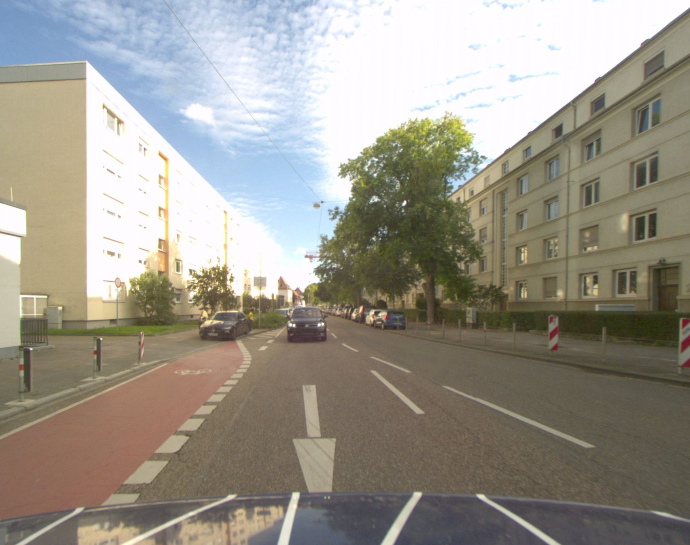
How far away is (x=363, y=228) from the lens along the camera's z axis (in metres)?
28.7

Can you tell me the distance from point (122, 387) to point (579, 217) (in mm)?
29367

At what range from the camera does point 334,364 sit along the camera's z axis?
1076 centimetres

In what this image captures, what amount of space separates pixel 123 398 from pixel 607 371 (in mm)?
11195

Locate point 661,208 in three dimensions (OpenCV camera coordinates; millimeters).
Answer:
(16146, -3132, 21738)

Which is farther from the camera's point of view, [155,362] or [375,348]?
[375,348]

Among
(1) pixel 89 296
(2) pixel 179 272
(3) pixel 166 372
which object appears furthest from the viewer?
(2) pixel 179 272

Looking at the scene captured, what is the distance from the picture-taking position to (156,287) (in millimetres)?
23039

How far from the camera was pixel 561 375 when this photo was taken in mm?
9465

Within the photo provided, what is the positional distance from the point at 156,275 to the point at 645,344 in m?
26.3

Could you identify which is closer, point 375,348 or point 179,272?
point 375,348

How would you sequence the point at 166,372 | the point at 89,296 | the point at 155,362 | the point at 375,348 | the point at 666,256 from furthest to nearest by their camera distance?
the point at 666,256 → the point at 89,296 → the point at 375,348 → the point at 155,362 → the point at 166,372

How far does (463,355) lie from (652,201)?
54.2ft

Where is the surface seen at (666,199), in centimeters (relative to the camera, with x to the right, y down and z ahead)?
(1615, -354, 2154)

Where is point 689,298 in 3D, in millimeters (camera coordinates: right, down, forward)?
(16284, 1424, 19774)

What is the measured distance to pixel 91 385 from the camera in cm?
703

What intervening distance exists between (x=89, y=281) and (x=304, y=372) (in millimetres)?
17226

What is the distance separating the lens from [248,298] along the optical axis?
60032mm

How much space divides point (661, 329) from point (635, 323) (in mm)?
820

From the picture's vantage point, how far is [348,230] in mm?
29030

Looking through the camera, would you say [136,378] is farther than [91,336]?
No

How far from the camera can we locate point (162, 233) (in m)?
29.6

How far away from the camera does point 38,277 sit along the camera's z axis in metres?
19.0
